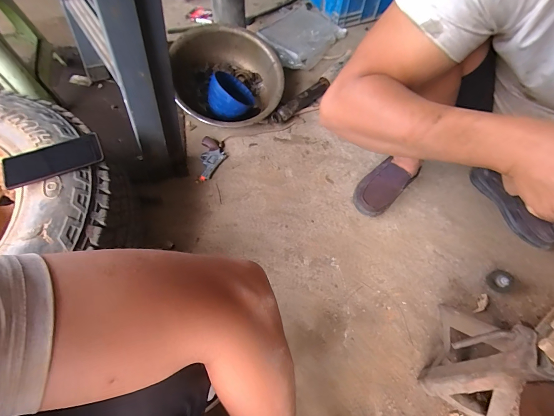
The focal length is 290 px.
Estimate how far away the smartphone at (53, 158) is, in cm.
55.7
